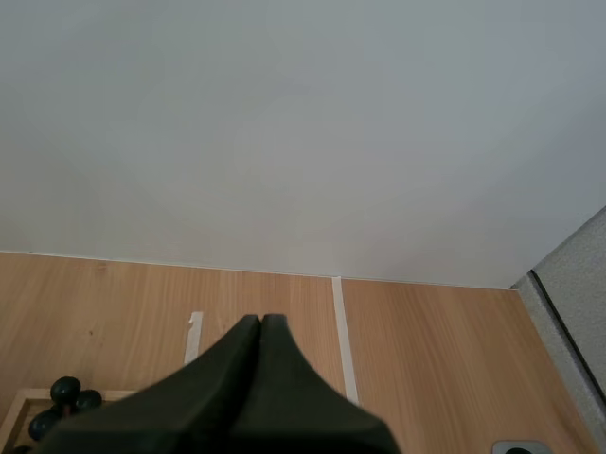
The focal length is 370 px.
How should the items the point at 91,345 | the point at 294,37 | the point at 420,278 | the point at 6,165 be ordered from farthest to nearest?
the point at 420,278
the point at 91,345
the point at 6,165
the point at 294,37

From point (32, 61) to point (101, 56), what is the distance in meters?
0.047

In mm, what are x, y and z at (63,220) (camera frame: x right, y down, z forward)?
(-245, -10, 369)

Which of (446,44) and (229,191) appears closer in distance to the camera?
(446,44)

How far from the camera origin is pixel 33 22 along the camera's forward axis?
23.0 cm

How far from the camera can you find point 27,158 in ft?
1.012

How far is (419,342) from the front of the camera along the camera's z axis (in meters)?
0.436

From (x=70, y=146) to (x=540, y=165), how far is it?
425 millimetres

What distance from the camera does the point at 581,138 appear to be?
32.8cm

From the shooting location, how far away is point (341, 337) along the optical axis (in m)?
0.419

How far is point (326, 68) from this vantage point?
0.871 feet

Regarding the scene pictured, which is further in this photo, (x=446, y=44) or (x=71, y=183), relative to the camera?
(x=71, y=183)

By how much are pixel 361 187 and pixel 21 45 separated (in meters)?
0.281

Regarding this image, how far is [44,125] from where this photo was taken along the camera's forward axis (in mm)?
285

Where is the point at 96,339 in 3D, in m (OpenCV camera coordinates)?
(-0.208, 0.108, 0.362)

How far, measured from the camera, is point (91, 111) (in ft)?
0.913

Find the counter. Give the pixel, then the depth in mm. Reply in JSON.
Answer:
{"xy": [427, 359], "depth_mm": 423}

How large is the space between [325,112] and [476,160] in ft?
0.508
